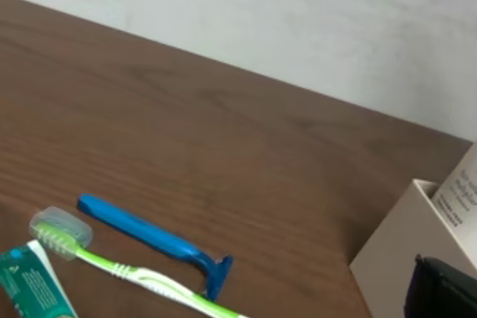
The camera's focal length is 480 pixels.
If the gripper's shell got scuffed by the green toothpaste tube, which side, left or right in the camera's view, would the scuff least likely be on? Right.
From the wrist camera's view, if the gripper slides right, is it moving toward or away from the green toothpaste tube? Away from.
